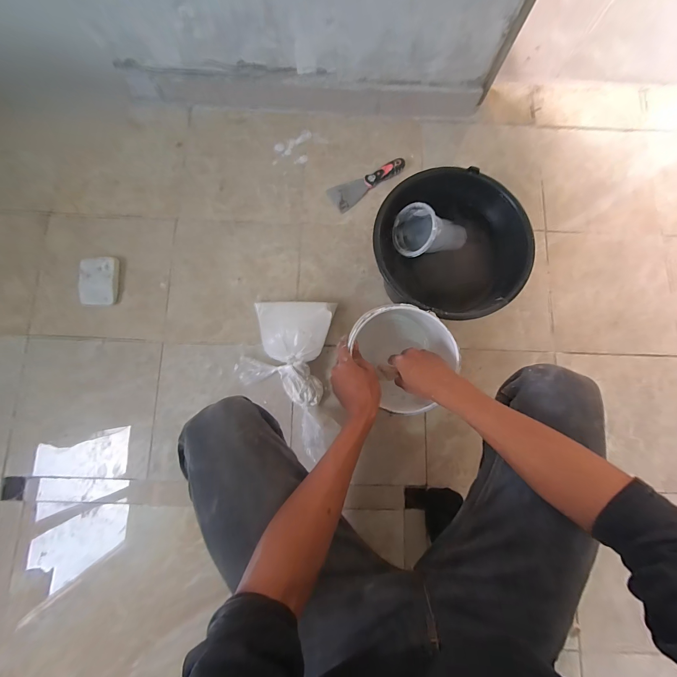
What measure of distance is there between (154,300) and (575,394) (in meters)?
0.79

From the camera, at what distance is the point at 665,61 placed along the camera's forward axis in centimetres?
83.8

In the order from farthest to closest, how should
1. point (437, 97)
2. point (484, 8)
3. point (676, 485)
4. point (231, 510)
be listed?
1. point (437, 97)
2. point (676, 485)
3. point (484, 8)
4. point (231, 510)

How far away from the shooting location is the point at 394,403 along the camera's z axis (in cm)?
54.8

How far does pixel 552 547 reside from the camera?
1.171 ft

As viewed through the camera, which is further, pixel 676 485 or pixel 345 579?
pixel 676 485

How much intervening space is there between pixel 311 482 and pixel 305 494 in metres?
0.02

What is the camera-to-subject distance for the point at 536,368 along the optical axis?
423mm

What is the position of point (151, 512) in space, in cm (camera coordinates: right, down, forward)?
(-38.2, 35.6, 61.4)

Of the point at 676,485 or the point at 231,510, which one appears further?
the point at 676,485

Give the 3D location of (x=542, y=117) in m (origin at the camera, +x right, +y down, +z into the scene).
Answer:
(0.527, -0.570, 0.775)

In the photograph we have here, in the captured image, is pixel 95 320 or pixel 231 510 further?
pixel 95 320

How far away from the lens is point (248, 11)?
0.57 metres

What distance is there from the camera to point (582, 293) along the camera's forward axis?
0.70 m

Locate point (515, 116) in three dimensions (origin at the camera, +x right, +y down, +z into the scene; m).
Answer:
(0.464, -0.581, 0.788)

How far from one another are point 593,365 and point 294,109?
36.39 inches

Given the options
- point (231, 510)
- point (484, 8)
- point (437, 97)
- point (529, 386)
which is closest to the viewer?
point (231, 510)

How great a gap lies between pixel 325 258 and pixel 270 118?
14.61 inches

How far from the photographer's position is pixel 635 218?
2.365 ft

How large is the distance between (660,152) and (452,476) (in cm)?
94.6

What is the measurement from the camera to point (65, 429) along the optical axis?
2.081 ft

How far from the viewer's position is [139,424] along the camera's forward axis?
638 millimetres

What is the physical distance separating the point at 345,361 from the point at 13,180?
0.88 m
